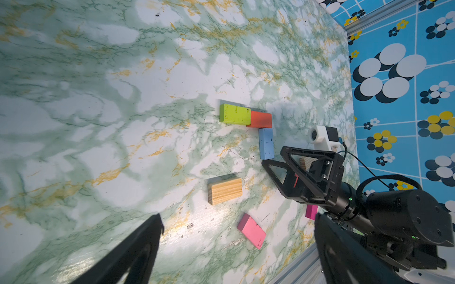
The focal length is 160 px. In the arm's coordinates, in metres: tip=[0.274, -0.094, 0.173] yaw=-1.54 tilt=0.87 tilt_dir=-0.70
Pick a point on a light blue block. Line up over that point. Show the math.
Light blue block: pixel (266, 144)
Going straight down, the gripper lands at: (163, 185)
Offset right in the image ≈ 0.191 m
Offset up in the image ≈ 0.059 m
Image right, in the arm's axes = (cos(yaw), sin(yaw)) = (cos(-1.54), sin(-1.54)) = (0.031, -1.000)
Image up, in the arm's axes = (-sin(yaw), cos(yaw)) = (1.000, 0.031)
Move = offset right × image right + offset up × image up = 0.191 × (0.031, -1.000) + 0.059 × (1.000, 0.031) = (0.065, -0.189) m
Target = tip + move = (0.274, -0.094) + (0.065, -0.189) = (0.339, -0.283) m
Distance to move = √(0.065² + (-0.189)²) = 0.200 m
Lined up already (within 0.02 m)? 0.200 ≥ 0.02, so no
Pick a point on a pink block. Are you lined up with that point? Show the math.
Pink block: pixel (252, 233)
Going straight down, the gripper lands at: (163, 185)
Offset right in the image ≈ 0.152 m
Offset up in the image ≈ -0.095 m
Image right, in the arm's axes = (cos(yaw), sin(yaw)) = (cos(-1.54), sin(-1.54)) = (0.031, -1.000)
Image up, in the arm's axes = (-sin(yaw), cos(yaw)) = (1.000, 0.031)
Move = offset right × image right + offset up × image up = 0.152 × (0.031, -1.000) + (-0.095) × (1.000, 0.031) = (-0.090, -0.155) m
Target = tip + move = (0.274, -0.094) + (-0.090, -0.155) = (0.184, -0.249) m
Distance to move = √((-0.090)² + (-0.155)²) = 0.179 m
Lined up (within 0.02 m)? 0.179 ≥ 0.02, so no
